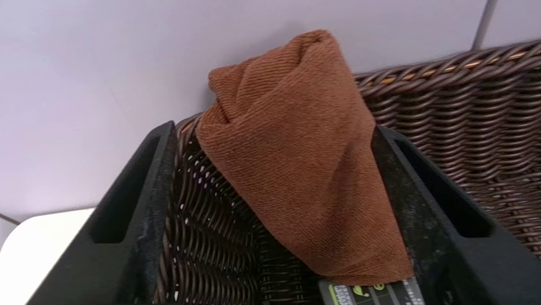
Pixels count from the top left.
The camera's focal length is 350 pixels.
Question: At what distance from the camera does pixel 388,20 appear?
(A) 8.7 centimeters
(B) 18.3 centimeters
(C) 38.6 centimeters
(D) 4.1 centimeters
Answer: (B) 18.3 centimeters

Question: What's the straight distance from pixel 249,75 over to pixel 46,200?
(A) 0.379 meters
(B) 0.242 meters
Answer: (B) 0.242 meters

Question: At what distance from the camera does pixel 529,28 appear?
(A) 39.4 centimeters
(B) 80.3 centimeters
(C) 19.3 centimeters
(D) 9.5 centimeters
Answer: (C) 19.3 centimeters

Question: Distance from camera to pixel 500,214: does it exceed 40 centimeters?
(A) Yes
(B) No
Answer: (B) No

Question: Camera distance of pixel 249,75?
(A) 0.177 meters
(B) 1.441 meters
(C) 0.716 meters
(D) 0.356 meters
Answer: (A) 0.177 meters

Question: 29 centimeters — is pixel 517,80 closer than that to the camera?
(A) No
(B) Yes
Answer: (B) Yes

